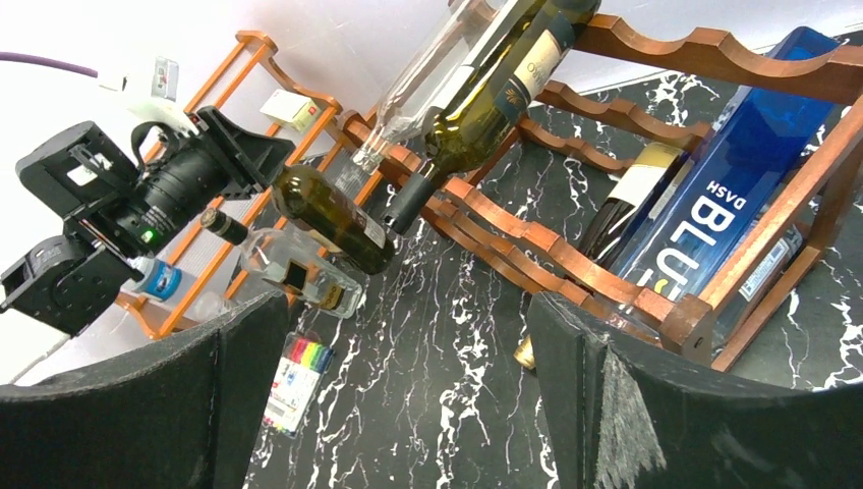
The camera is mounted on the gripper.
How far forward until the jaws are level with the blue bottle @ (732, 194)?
6.8in

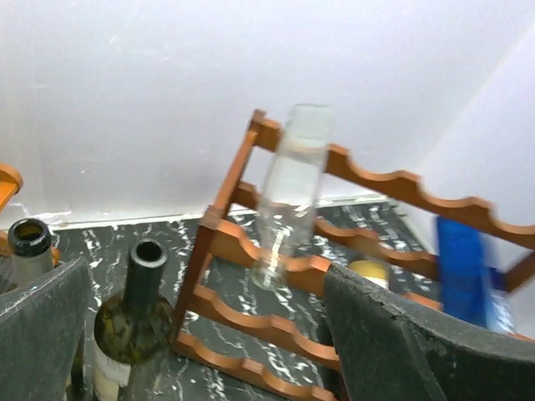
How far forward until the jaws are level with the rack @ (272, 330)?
4.1in

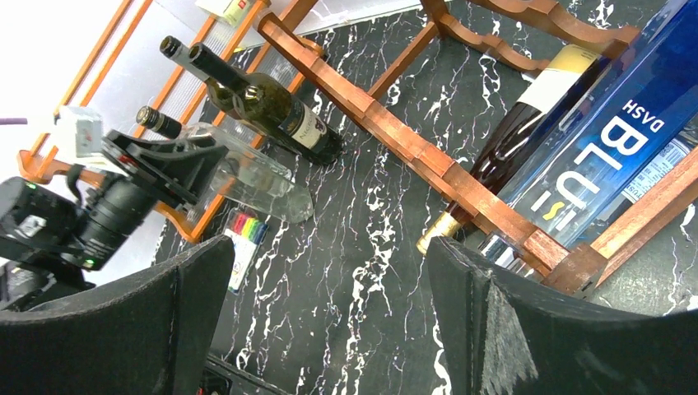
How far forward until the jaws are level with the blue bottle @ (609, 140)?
4.8in

